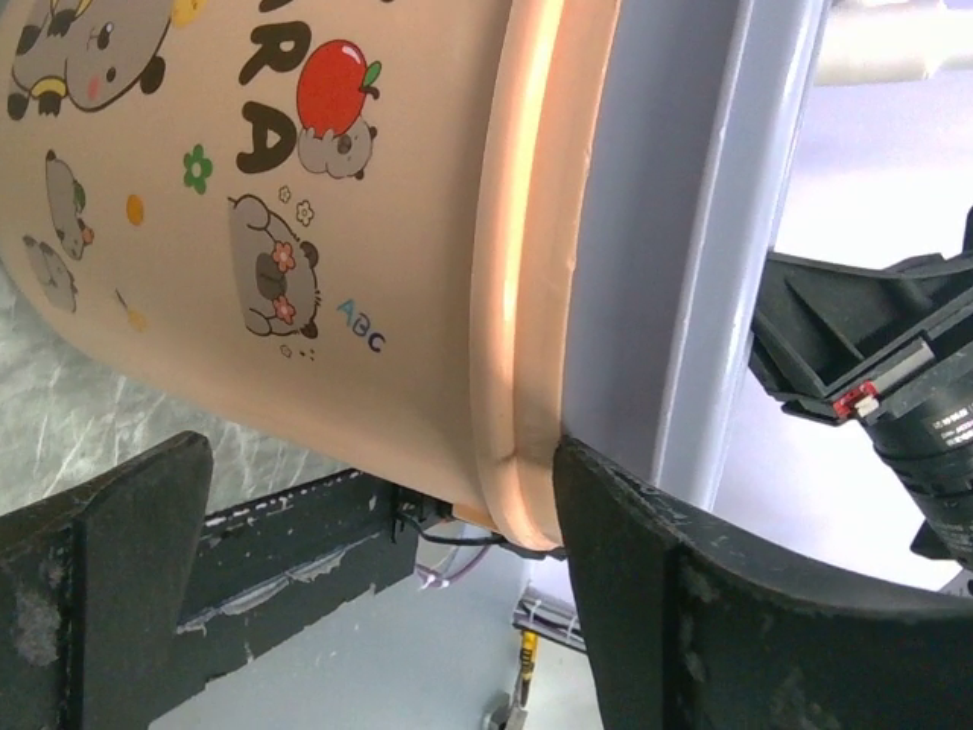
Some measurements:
Query: How far forward, along the gripper's axis, is the white pipe from the tips of the jaws? I need it in centimeters.
Result: 21.7cm
Query: Determine the axial distance between the fingertips and the large container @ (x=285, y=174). I need it in centimeters.
Result: 4.9cm
Query: Exercise: find the lateral displacement from the fingertips to the white pipe. I need it in centimeters.
Result: 22.5cm to the right
